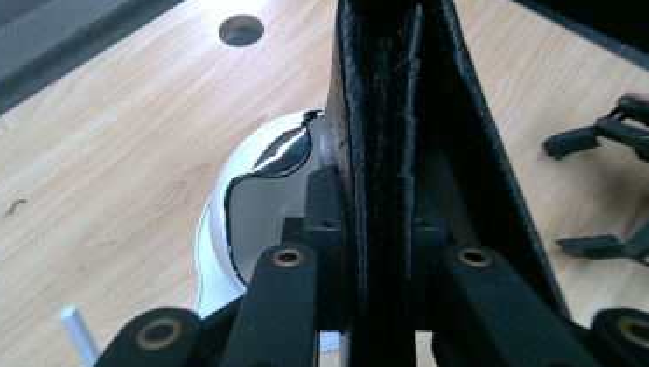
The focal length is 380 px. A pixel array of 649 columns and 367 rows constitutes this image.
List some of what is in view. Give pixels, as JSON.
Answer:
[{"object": "wallet", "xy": [404, 142]}]

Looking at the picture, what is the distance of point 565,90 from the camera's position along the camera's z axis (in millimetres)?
384

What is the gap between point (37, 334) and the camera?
0.896 feet

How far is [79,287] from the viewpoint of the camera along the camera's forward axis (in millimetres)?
289

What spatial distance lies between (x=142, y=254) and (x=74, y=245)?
0.06m

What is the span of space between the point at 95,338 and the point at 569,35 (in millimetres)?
538

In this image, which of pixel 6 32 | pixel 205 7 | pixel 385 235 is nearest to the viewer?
pixel 385 235

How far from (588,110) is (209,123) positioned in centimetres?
37.0

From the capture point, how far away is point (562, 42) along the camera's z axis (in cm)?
41.3

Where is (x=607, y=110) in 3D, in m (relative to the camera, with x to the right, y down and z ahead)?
(0.280, -0.072, 0.374)

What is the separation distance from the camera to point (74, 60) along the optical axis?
1.15m

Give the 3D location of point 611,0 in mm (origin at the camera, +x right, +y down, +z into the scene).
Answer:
(783, -500, 1028)

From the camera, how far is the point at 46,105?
361 mm

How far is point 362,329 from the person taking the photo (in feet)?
0.26

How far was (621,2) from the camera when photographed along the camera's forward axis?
3.331 ft

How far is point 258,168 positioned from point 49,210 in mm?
225

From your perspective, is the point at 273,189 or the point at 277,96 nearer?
the point at 273,189

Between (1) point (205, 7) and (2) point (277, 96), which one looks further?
(1) point (205, 7)
